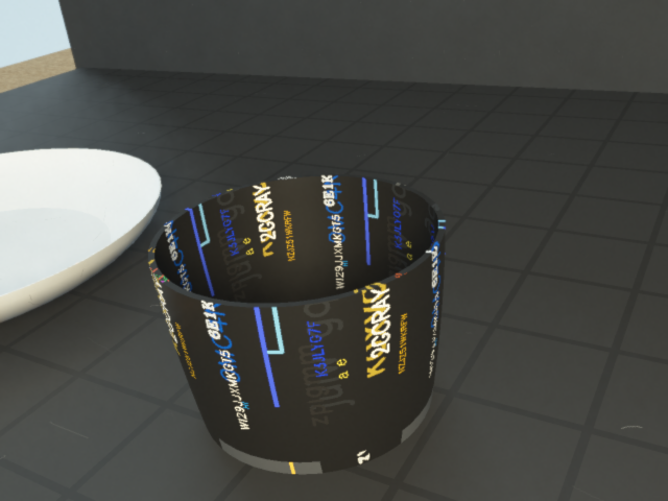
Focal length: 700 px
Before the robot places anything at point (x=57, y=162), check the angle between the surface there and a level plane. About 54 deg
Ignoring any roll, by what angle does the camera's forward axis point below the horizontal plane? About 27 deg
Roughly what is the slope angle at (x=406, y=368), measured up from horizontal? About 85 deg
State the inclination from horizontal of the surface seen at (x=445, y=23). About 90 deg
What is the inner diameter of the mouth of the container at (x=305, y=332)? About 115mm
